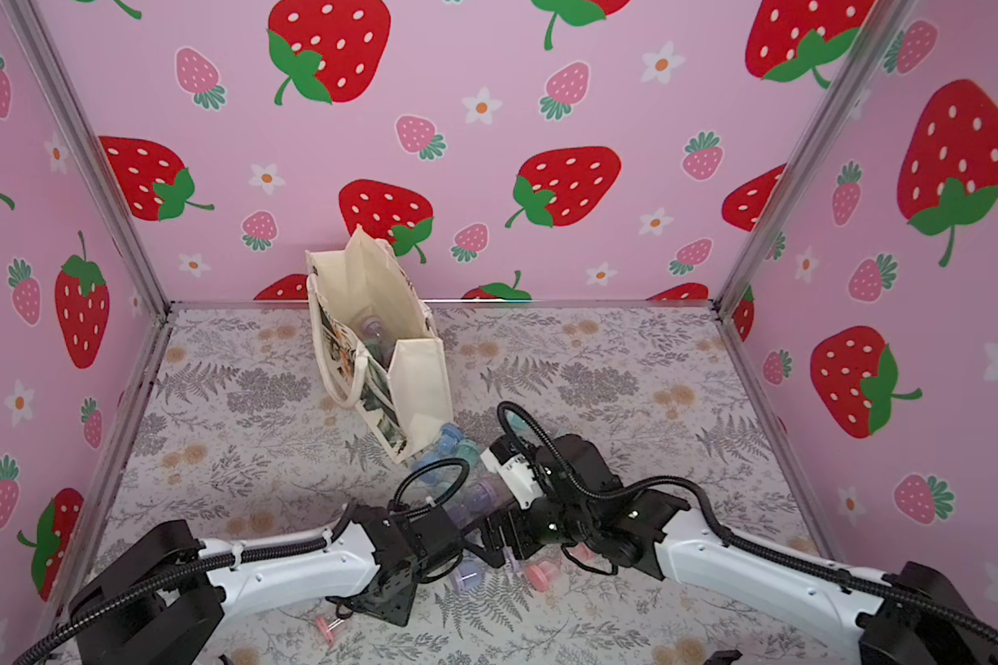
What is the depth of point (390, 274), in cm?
95.7
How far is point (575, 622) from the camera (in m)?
0.840
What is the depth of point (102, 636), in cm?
44.7
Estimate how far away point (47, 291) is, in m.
0.891
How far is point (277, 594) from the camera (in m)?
0.503
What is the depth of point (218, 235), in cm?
113.7
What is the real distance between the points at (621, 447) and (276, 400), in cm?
61.7
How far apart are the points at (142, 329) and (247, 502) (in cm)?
50.4
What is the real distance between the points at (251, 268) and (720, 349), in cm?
94.4
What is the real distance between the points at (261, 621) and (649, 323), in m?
0.909
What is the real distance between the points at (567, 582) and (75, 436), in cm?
82.5
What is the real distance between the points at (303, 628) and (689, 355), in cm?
85.8
